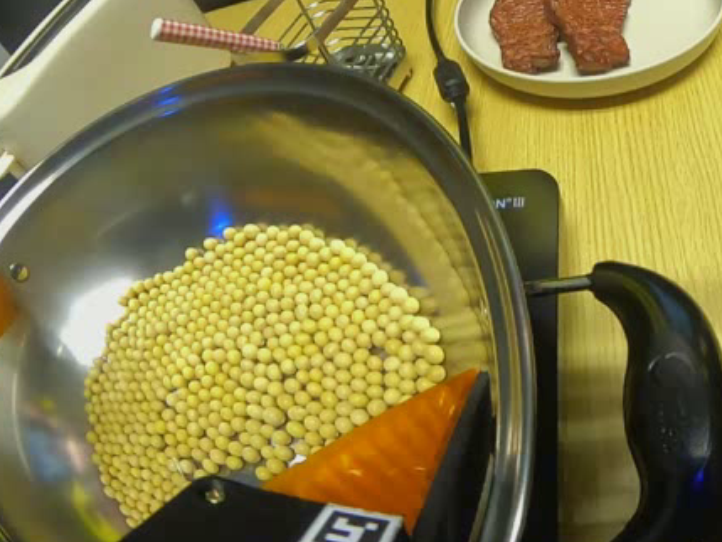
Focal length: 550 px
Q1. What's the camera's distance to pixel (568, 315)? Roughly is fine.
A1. 0.25 m

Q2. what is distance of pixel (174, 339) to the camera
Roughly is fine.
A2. 0.24 m

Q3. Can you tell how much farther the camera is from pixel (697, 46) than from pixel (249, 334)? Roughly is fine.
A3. 0.04 m

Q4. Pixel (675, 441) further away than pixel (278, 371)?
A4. no

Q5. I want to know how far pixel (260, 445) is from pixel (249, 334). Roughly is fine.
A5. 0.05 m

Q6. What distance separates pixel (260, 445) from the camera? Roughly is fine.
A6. 0.20 m

